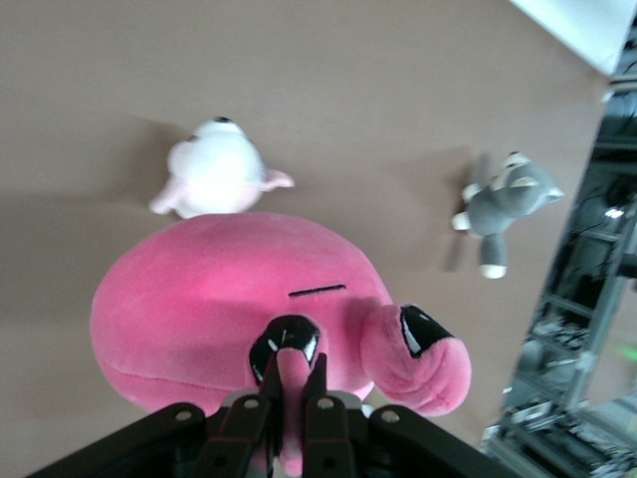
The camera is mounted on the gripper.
Q: Next, the distance between the surface at (570, 207) and the surface at (39, 449). I need it in centimeters. Answer in a sentence.
A: Measured point to point, the surface at (570, 207) and the surface at (39, 449) are 136.9 centimeters apart.
Q: The surface at (570, 207) and the surface at (305, 102): which one is nearer to the camera? Answer in a sentence.
A: Of the surface at (570, 207) and the surface at (305, 102), nearest the camera position is the surface at (305, 102).
Q: Farther one, the surface at (276, 386) or the surface at (39, 449)? Answer in a sentence.
A: In this photo, of the surface at (276, 386) and the surface at (39, 449), the more distant one is the surface at (39, 449).
Q: How far apart, point to point, are the surface at (305, 102) and the surface at (170, 100) (centimeters)? Answer in a sentence.
A: Between the surface at (305, 102) and the surface at (170, 100), the distance is 20.7 centimeters.
Q: What depth does the camera see the surface at (38, 101) at (centimeters)? Answer in a sentence.
A: The surface at (38, 101) is at a depth of 44.8 centimeters.
